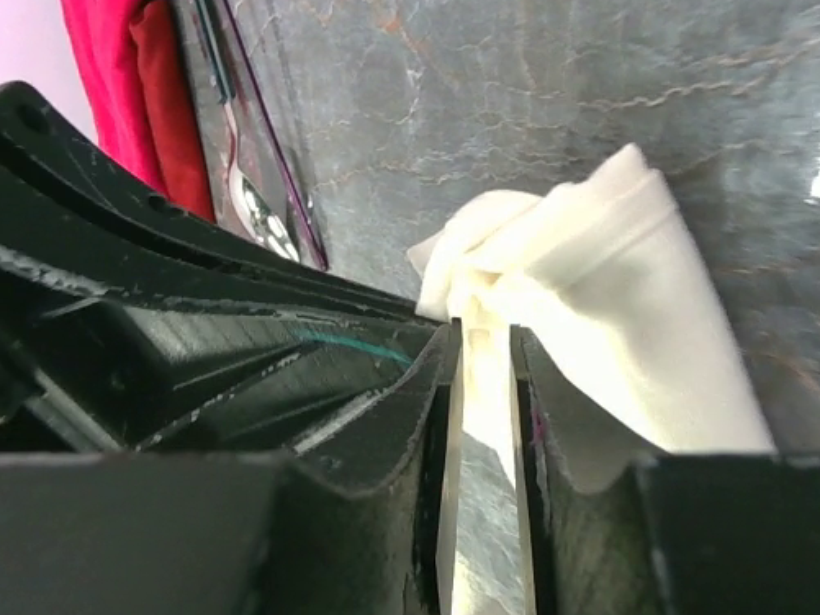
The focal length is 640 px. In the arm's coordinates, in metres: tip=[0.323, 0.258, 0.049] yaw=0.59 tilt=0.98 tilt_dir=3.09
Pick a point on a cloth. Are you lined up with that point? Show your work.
Cloth: pixel (167, 103)
Spot straight below the gripper: (529, 324)
Error right in the image ≈ -0.346 m
Error up in the image ≈ 0.022 m
Image right, in the arm's axes = (cos(yaw), sin(yaw)) = (cos(0.59), sin(0.59)) = (0.831, 0.556)
Image up, in the arm's axes = (-sin(yaw), cos(yaw)) = (-0.556, 0.831)
Move = error right × image right + error up × image up = -0.346 × (0.831, 0.556) + 0.022 × (-0.556, 0.831) = (-0.300, -0.174) m
Goal = tip + move = (0.323, 0.258) + (-0.300, -0.174) = (0.023, 0.084) m
Distance to move = √((-0.300)² + (-0.174)²) = 0.347 m
Lined up (within 0.02 m)? 0.347 ≥ 0.02, so no
